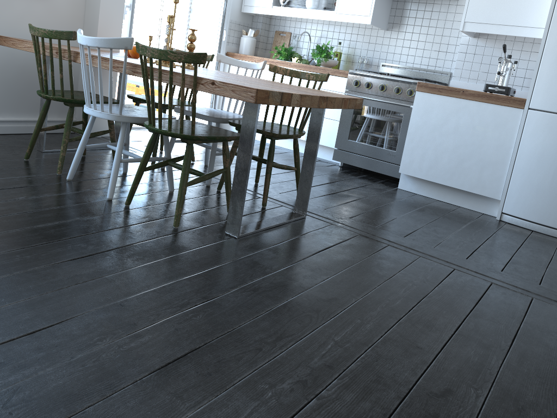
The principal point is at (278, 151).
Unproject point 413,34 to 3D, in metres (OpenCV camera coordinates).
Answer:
(1.29, -1.13, 4.59)

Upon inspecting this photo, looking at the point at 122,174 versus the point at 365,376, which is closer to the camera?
the point at 365,376

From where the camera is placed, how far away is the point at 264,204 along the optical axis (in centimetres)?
281

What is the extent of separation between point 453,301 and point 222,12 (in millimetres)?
3856

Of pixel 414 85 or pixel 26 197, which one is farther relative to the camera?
pixel 414 85

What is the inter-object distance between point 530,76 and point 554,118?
84cm

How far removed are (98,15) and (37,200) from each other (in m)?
1.94

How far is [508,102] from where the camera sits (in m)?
3.37

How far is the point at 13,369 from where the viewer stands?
1165mm

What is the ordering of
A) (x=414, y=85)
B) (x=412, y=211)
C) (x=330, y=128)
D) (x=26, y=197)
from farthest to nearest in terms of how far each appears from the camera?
(x=330, y=128) > (x=414, y=85) > (x=412, y=211) > (x=26, y=197)

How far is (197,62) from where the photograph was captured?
6.89 feet

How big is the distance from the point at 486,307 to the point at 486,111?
1.89m

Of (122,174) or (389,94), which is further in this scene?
(389,94)

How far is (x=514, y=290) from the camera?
7.17ft

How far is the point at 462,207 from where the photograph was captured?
3.66 metres

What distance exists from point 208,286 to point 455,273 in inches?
48.1

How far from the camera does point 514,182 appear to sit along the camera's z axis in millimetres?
3375

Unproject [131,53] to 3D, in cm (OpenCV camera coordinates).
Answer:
(-100, -67, 326)

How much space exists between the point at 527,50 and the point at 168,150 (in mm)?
3021

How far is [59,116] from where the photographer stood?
153 inches

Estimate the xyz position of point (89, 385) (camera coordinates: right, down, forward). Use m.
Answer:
(-0.45, 0.56, 1.15)

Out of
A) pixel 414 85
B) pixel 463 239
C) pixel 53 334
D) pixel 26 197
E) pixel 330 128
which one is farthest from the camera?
pixel 330 128

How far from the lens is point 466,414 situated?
4.20ft
